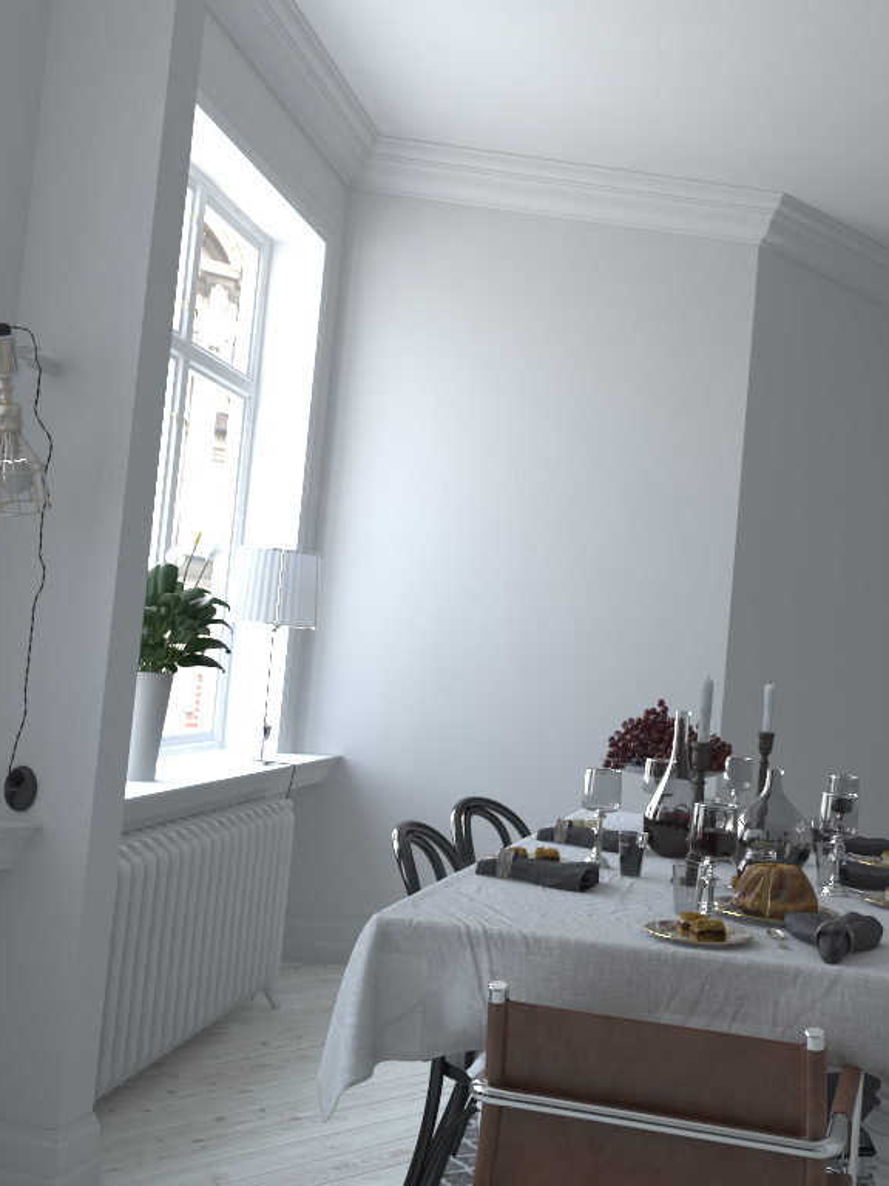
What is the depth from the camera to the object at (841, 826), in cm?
291.4
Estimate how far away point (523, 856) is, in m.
2.962
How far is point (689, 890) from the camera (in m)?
2.490
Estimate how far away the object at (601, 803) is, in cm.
303.3
